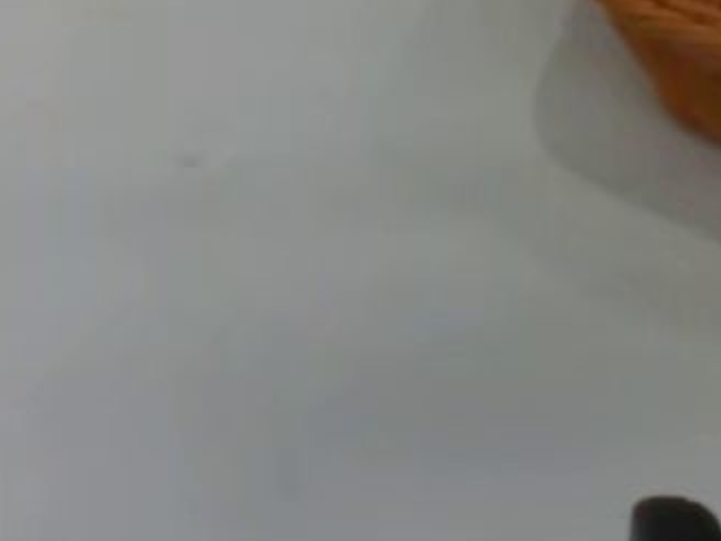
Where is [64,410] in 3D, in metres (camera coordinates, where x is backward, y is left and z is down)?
(-0.470, 0.100, 0.048)

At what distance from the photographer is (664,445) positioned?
1.444 ft

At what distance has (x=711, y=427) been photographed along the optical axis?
0.441 metres

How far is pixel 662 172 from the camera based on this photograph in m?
0.489

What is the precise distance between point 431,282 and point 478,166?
51 millimetres

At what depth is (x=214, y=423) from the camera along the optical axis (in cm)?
46.1

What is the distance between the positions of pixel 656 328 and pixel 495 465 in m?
0.075

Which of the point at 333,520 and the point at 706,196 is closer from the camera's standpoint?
the point at 333,520

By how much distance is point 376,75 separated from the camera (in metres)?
0.522

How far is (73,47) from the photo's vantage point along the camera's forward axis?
0.541 m

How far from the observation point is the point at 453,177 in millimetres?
497

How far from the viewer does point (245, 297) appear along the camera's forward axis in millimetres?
483

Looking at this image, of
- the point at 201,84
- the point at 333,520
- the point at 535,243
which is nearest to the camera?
the point at 333,520

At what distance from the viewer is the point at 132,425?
464 millimetres

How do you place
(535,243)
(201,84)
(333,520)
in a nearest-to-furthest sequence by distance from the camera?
1. (333,520)
2. (535,243)
3. (201,84)

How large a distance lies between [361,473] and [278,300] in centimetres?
7.3

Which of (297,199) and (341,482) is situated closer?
(341,482)

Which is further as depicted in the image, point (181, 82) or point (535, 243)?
point (181, 82)

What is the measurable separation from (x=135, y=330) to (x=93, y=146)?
0.081 meters

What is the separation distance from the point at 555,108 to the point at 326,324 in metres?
0.122

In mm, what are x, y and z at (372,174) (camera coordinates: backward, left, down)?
(-501, -5, -36)

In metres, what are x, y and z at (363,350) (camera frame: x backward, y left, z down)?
(-0.468, -0.001, 0.028)

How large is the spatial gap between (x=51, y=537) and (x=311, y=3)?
0.751 feet
